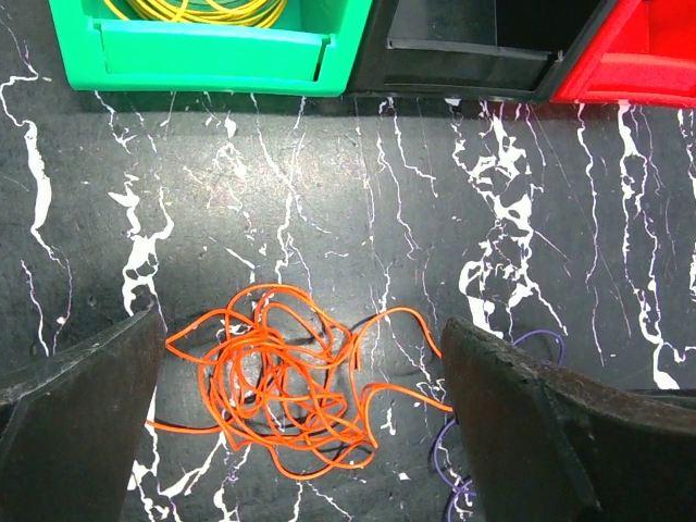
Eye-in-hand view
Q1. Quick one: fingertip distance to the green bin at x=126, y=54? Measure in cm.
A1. 12.7 centimeters

